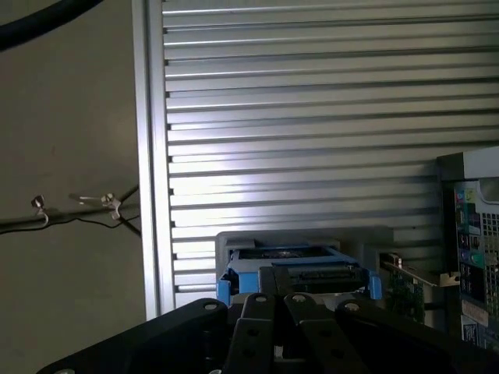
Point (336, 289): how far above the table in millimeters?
157

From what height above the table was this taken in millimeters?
380

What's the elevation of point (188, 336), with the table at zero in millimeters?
286

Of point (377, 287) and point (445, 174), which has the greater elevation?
point (377, 287)

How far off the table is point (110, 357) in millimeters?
304

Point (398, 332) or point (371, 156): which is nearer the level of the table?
point (371, 156)

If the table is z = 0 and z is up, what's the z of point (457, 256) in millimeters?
18

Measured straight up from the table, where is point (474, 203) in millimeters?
50

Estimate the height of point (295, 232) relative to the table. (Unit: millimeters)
0

